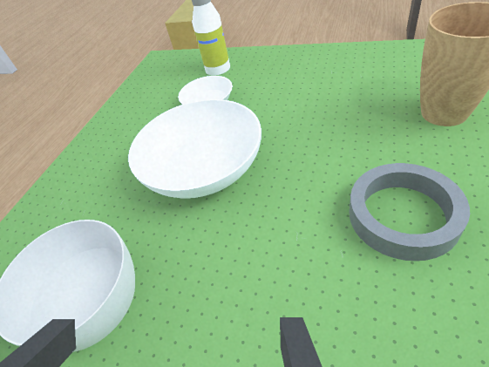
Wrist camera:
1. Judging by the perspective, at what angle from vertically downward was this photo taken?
43 degrees
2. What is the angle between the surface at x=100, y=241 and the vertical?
14 degrees
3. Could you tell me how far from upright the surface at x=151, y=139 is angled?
27 degrees
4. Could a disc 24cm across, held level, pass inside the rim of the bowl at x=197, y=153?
No
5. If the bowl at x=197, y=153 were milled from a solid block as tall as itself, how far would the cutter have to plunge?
4cm
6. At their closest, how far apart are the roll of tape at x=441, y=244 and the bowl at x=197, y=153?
11cm
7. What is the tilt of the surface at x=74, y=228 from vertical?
3 degrees
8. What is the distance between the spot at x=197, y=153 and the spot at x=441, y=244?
30cm
